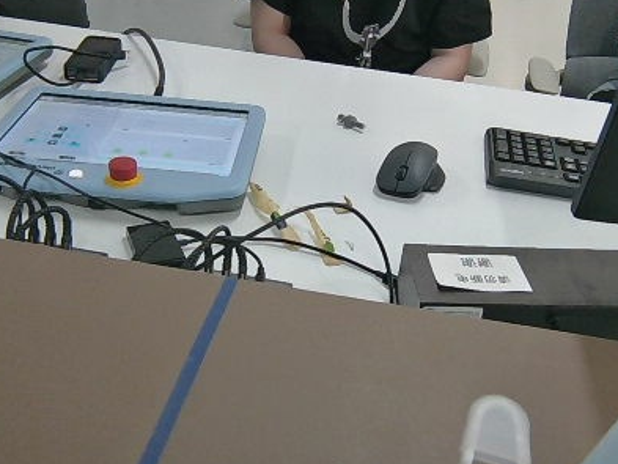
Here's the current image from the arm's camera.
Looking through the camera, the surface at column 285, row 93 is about 1036 millimeters away.
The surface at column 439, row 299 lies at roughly 579 millimeters from the camera.
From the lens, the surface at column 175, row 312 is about 492 millimeters away.
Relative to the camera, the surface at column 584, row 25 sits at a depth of 1593 millimeters.
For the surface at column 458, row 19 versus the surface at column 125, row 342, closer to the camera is the surface at column 125, row 342.
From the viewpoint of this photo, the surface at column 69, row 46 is 1103 millimeters away.
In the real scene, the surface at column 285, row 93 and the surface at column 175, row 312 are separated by 602 millimeters, point to point.
